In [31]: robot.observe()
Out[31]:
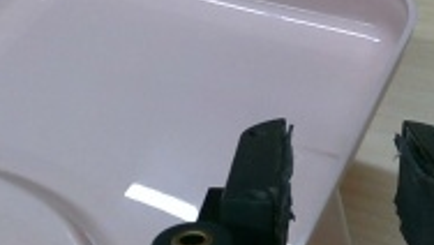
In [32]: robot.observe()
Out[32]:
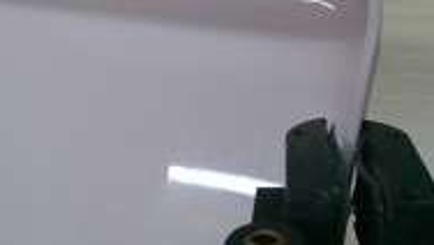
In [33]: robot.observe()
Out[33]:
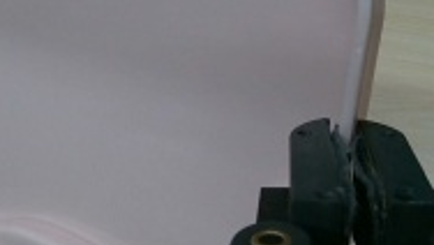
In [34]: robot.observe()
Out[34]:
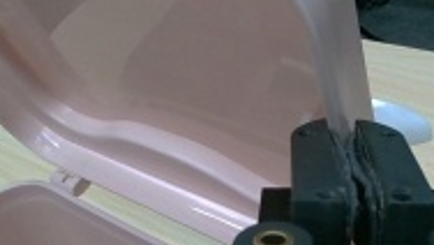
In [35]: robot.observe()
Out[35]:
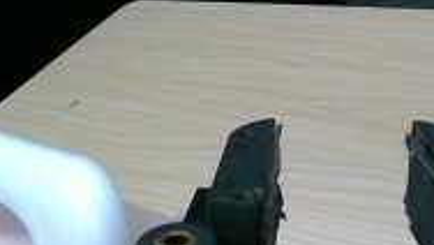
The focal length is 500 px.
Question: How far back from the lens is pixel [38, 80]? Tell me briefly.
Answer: 63.6 cm.

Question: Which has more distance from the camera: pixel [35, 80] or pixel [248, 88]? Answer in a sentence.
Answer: Pixel [35, 80] is farther.

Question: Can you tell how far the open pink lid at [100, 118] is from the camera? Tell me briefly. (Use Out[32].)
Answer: Around 20.2 cm.

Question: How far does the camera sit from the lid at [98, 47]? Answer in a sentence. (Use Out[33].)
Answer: The lid at [98, 47] sits about 20.0 cm away.

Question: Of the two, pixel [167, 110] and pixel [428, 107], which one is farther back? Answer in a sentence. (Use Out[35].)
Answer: Pixel [167, 110] sits farther back.

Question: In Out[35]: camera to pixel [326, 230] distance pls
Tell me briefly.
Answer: 32.9 cm or so.

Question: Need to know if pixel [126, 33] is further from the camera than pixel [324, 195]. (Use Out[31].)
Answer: Yes.

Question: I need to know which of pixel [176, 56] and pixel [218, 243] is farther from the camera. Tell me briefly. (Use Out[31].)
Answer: Pixel [176, 56], I'd say.

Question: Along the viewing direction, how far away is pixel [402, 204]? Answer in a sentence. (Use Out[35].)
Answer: Pixel [402, 204] sits about 32.2 cm away.

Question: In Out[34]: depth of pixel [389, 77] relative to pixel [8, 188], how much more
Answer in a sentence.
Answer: It's 21.3 cm farther away.

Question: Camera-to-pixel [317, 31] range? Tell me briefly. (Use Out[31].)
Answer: Roughly 20.3 cm.

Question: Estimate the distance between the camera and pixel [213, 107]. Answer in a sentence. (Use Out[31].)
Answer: It's 20.1 cm away.

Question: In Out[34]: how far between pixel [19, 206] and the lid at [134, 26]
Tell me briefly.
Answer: About 14.5 cm apart.

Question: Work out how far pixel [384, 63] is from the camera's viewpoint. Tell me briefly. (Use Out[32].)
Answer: Around 27.6 cm.

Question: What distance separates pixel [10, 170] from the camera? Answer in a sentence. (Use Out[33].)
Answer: It's about 23.7 cm away.

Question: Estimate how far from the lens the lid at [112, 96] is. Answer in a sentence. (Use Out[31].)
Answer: That's 21.9 cm.

